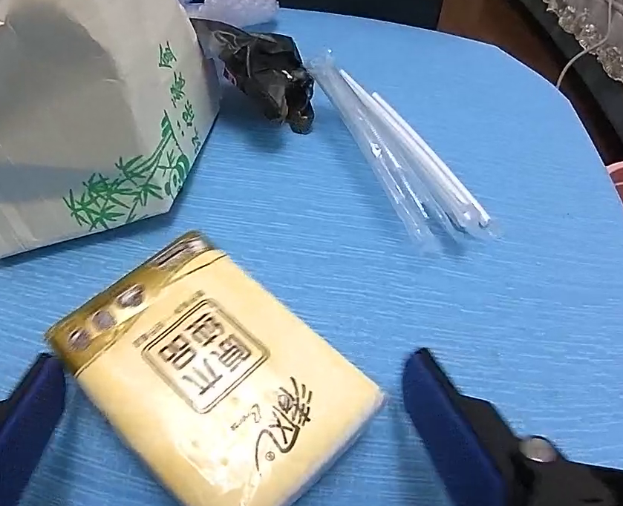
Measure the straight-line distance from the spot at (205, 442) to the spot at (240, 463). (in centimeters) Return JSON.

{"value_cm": 0.9}

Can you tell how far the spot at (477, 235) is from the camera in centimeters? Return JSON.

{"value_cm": 17.6}

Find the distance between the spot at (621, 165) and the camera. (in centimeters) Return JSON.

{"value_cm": 28.2}

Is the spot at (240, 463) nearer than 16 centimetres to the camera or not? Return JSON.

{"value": true}

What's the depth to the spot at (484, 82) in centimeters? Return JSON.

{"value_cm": 25.3}

